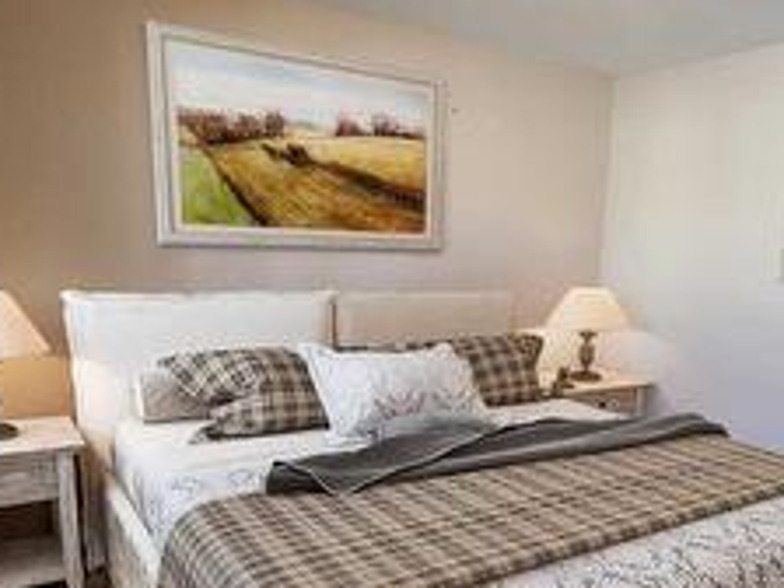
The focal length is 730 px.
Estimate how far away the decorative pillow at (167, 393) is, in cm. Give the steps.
Opposite edges: (135, 408), (211, 408)
Real span ~ 26.7 cm
Apparent span = 211 - 135 = 76 px
Distance from the camera = focal length * real span / apparent span = 730 * 26.7 / 76 = 256.5 cm
